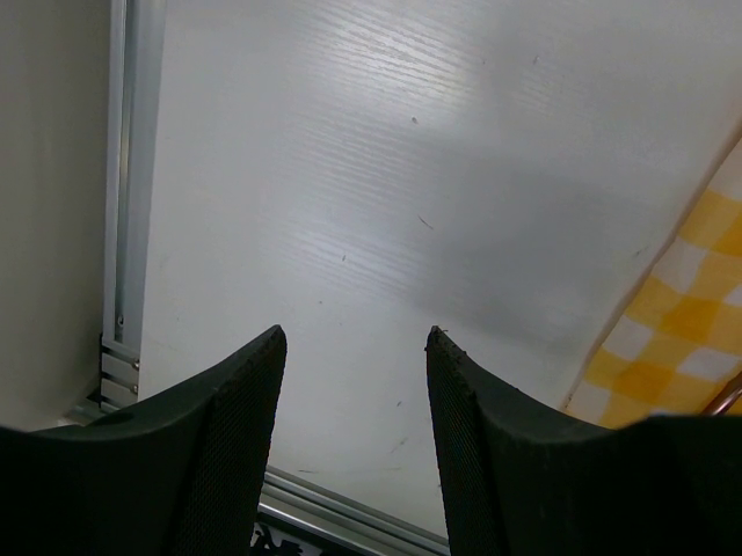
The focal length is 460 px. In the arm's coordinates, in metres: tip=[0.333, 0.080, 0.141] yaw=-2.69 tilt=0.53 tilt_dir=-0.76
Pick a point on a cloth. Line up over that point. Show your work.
Cloth: at (670, 352)
Where the gripper would land: (407, 229)
Offset right in the image ≈ 0.151 m
Offset up in the image ≈ -0.059 m
Image right, in the arm's axes = (cos(yaw), sin(yaw)) = (cos(-2.69), sin(-2.69)) = (-0.900, -0.436)
Image up, in the arm's axes = (-sin(yaw), cos(yaw)) = (0.436, -0.900)
Move = offset right × image right + offset up × image up = 0.151 × (-0.900, -0.436) + (-0.059) × (0.436, -0.900) = (-0.162, -0.013) m
Goal = tip + move = (0.333, 0.080) + (-0.162, -0.013) = (0.171, 0.067) m
Distance to move = √((-0.162)² + (-0.013)²) = 0.163 m
Lined up already (within 0.02 m)? 0.163 ≥ 0.02, so no
